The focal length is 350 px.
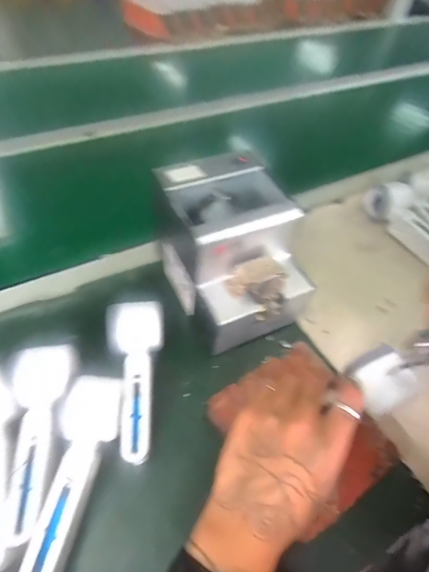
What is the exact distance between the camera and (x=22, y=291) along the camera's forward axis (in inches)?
17.98

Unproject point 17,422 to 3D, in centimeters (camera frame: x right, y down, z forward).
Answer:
(-18.2, 12.6, 32.3)

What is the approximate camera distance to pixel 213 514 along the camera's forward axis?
254 mm

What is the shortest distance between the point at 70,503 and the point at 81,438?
51 mm

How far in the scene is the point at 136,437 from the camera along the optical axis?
0.33 metres

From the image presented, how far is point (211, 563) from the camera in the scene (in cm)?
23.5

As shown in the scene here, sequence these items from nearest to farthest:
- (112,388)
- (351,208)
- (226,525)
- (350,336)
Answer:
1. (226,525)
2. (112,388)
3. (350,336)
4. (351,208)

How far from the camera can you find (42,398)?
0.34 metres

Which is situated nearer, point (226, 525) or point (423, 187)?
point (226, 525)

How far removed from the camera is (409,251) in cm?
55.2

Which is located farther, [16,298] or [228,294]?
[16,298]

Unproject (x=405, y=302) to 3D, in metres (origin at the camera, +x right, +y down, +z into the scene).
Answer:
(0.273, 0.024, 0.499)

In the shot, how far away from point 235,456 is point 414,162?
690 mm

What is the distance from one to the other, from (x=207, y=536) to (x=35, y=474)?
16.1 centimetres

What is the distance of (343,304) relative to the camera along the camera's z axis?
1.561 ft

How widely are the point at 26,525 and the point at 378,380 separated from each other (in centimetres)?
32.8

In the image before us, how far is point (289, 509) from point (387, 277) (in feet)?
1.27

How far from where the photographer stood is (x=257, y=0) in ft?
3.90

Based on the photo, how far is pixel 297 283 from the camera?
1.294 feet

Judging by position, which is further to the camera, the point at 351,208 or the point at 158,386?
the point at 351,208

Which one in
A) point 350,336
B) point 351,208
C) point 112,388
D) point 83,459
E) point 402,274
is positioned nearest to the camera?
point 83,459

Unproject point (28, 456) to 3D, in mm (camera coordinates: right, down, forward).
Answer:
(-164, 151, 309)

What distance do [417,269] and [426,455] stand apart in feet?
0.92
